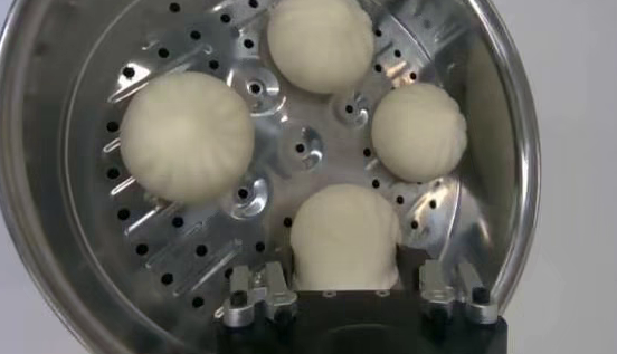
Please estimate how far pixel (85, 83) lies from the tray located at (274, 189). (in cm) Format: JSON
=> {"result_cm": 12.8}
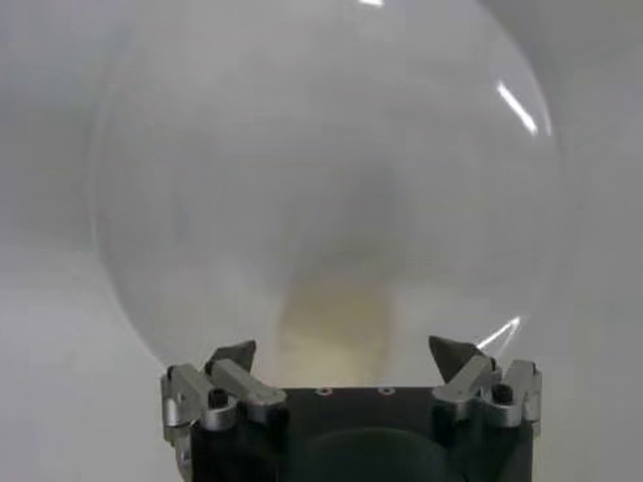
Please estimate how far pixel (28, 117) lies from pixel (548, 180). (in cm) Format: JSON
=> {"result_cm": 34.6}
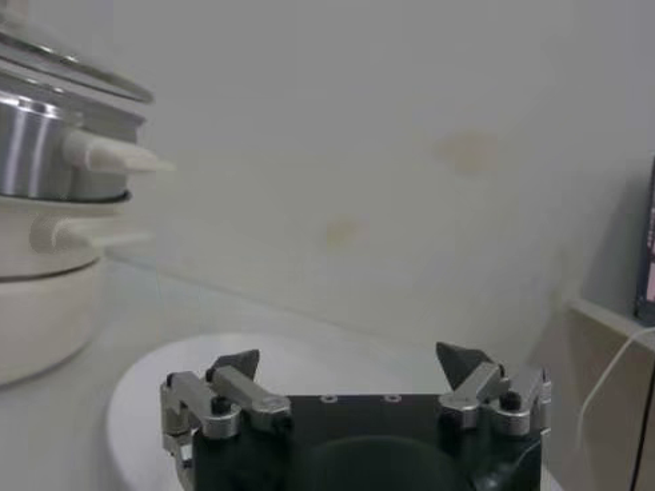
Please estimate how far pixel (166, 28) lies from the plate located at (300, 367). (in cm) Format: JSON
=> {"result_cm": 52.1}
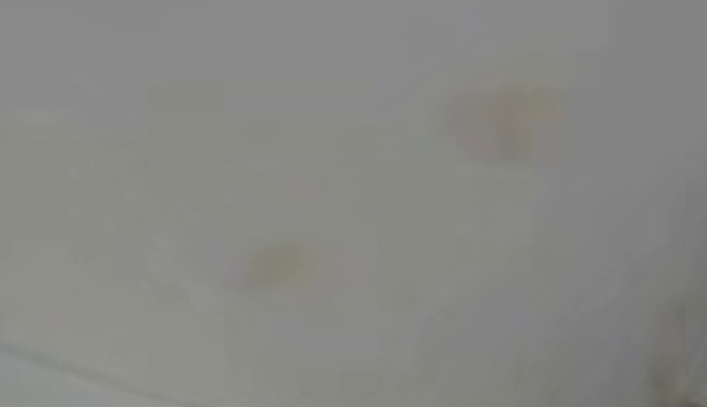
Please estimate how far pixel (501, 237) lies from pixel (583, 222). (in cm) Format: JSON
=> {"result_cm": 7.3}
